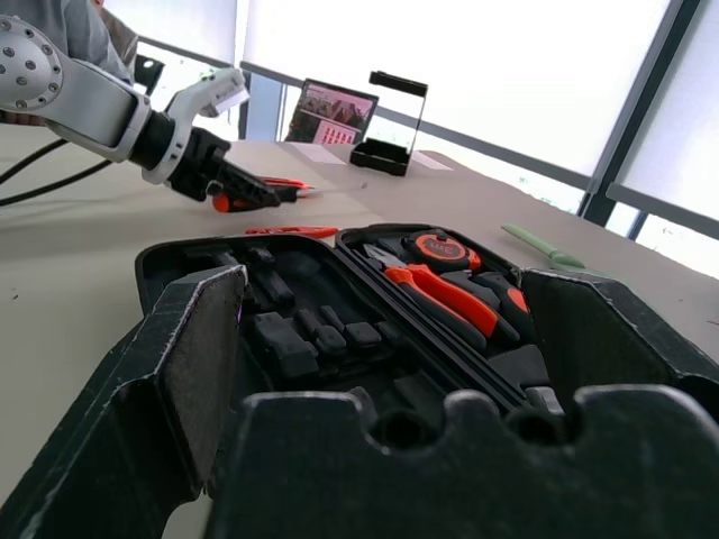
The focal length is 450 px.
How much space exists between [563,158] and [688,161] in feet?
0.69

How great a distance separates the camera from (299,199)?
0.53 m

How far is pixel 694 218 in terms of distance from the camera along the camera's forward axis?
0.77 metres

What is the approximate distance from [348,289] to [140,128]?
0.20 metres

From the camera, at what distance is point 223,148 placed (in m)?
0.38

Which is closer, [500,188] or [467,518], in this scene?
[467,518]

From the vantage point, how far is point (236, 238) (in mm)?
322

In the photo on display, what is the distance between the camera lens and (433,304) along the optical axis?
0.955 ft

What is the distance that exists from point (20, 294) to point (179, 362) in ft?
0.87

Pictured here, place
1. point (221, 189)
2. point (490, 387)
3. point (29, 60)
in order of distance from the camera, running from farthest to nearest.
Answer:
point (221, 189)
point (29, 60)
point (490, 387)

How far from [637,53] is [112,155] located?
89.6 centimetres

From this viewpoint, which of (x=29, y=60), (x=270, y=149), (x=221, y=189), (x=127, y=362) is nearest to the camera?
(x=127, y=362)

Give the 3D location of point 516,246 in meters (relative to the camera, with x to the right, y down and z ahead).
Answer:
(0.193, -0.025, 0.532)

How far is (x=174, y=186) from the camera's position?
374 mm

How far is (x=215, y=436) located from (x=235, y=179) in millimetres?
344

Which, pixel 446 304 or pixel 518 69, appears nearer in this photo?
pixel 446 304

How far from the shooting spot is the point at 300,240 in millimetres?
348

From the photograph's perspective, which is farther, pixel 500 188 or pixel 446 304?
pixel 500 188

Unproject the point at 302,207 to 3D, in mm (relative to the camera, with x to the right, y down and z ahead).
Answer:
(-60, -69, 507)

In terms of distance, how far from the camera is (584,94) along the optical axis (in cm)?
87.0

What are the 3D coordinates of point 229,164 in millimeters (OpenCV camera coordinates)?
(-109, -90, 386)

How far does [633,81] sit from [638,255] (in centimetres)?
40.7

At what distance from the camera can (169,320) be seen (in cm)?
6.7
